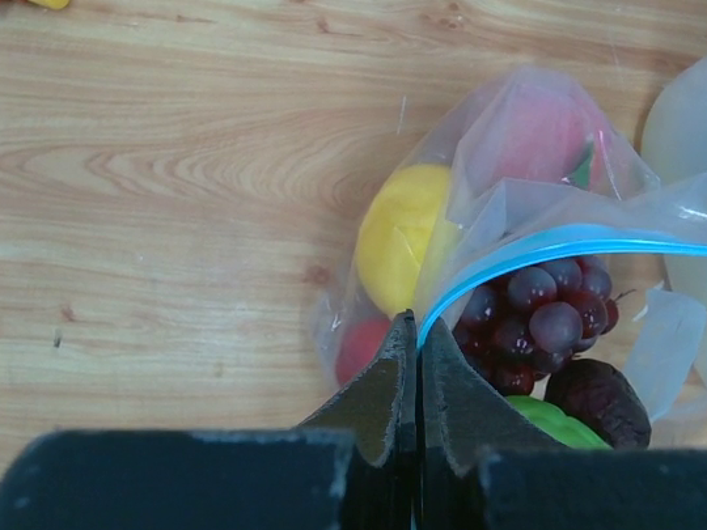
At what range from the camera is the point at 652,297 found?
339mm

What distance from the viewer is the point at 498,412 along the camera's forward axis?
0.085 metres

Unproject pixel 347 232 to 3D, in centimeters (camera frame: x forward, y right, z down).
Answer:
(32.5, -0.2, -1.9)

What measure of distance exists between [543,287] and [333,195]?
0.141 m

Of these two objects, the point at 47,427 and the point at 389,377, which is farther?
the point at 47,427

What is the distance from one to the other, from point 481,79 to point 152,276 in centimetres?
21.7

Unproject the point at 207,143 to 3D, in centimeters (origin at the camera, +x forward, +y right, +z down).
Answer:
(31.8, -7.8, -6.6)

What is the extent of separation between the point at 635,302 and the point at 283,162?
0.767 ft

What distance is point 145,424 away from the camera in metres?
0.318

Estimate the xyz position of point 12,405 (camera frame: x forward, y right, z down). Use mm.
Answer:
(313, -174, 72)

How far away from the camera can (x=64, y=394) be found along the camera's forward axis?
31.5 cm

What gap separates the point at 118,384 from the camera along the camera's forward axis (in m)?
0.317

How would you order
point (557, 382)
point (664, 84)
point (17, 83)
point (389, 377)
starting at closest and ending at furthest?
1. point (389, 377)
2. point (557, 382)
3. point (17, 83)
4. point (664, 84)

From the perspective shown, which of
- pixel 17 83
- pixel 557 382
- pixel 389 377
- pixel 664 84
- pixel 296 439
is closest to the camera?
pixel 296 439

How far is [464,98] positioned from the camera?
1.076 feet

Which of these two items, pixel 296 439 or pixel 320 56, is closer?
pixel 296 439

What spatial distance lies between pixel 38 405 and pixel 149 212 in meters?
0.114

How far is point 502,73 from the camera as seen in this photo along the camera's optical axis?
0.330 metres

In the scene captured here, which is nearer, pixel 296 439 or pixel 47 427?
pixel 296 439

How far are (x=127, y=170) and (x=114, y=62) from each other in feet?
0.189

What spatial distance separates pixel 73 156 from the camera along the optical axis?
1.028 ft

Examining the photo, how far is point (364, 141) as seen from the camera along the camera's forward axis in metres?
0.325

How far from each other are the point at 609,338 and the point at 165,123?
0.289 metres
